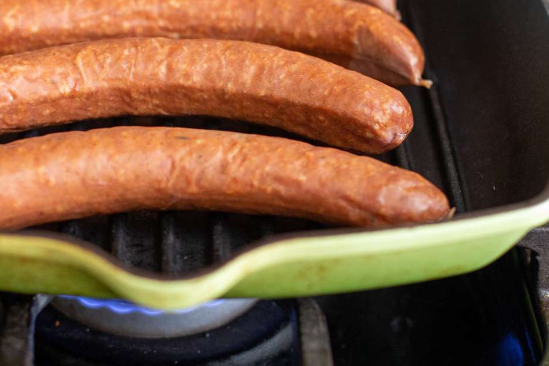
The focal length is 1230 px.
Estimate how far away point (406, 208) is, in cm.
34.6
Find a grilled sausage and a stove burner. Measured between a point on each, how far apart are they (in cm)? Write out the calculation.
Grilled sausage: at (159, 180), depth ≈ 35.8 cm
Stove burner: at (150, 316), depth ≈ 37.3 cm
Gap across the image ≈ 4.3 cm
Depth gap = 37.3 - 35.8 = 1.5 cm
Straight-line distance = √(gap across the image² + depth gap²) = √(4.3² + 1.5²) = 4.6 cm
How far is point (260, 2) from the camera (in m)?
0.42
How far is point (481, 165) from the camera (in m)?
0.39
